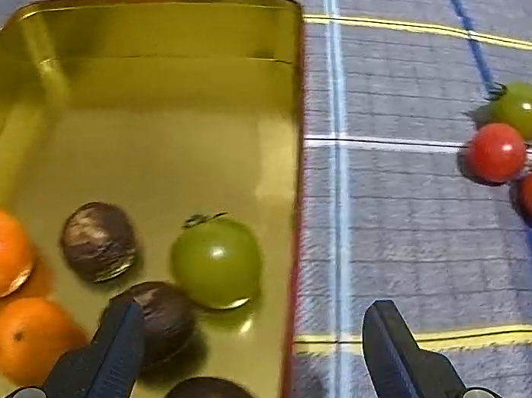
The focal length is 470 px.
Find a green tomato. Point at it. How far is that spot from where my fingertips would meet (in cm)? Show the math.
Where the fingertips would meet: pixel (250, 307), depth ~ 13.1 cm
Green tomato: pixel (213, 255), depth ~ 17.1 cm
Forward = object depth - fingertip depth = 17.1 - 13.1 = 4.0 cm
Right of the fingertips ~ -1.4 cm
Down from the fingertips ~ -0.9 cm
Distance = sqrt(forward**2 + right**2 + down**2) = sqrt(4.0**2 + (-1.4)**2 + (-0.9)**2) = 4.3 cm
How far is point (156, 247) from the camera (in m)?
0.210
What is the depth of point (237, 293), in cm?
17.6
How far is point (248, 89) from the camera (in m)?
0.267
